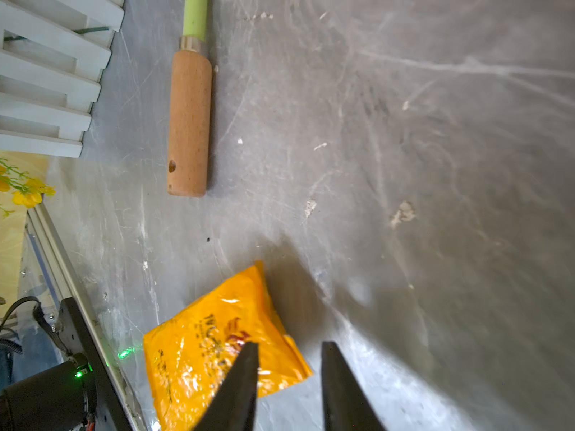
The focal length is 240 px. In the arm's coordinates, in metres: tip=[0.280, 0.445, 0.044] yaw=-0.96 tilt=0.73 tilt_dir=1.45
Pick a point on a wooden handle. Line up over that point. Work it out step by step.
Wooden handle: at (192, 75)
Where the gripper would land: (286, 354)
Offset right in the picture ≈ -0.076 m
Offset up in the picture ≈ 0.130 m
Picture right, in the arm's axes = (cos(yaw), sin(yaw)) = (cos(-0.96), sin(-0.96)) = (0.574, -0.819)
Picture up, in the arm's axes = (-sin(yaw), cos(yaw)) = (0.819, 0.574)
Move = offset right × picture right + offset up × picture up = -0.076 × (0.574, -0.819) + 0.130 × (0.819, 0.574) = (0.063, 0.137) m
Target = tip + move = (0.280, 0.445) + (0.063, 0.137) = (0.343, 0.582) m
Distance to move = √(0.063² + 0.137²) = 0.151 m
Lined up to begin with (within 0.02 m)? 0.151 ≥ 0.02, so no
